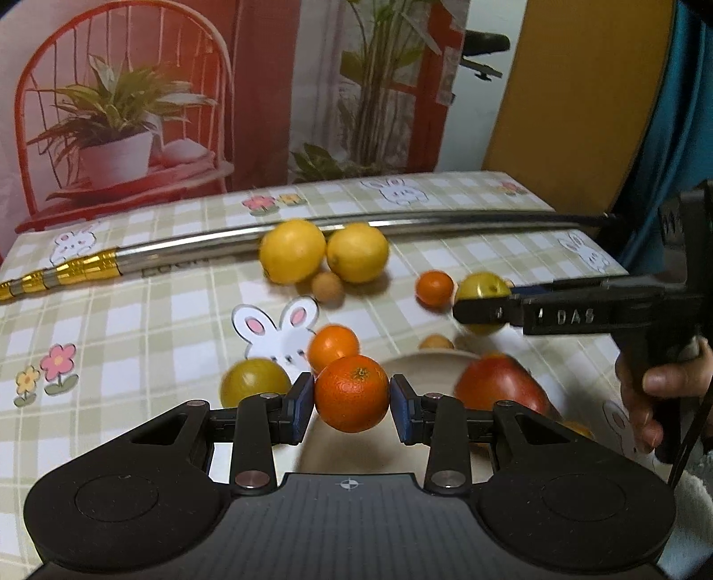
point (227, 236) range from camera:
305 mm
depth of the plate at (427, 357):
232 mm
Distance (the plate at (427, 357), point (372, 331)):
61 mm
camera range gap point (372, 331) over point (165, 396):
70 mm
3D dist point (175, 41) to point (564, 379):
684 mm
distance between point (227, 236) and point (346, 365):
216 mm
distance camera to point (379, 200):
443 mm
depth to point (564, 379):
260 mm
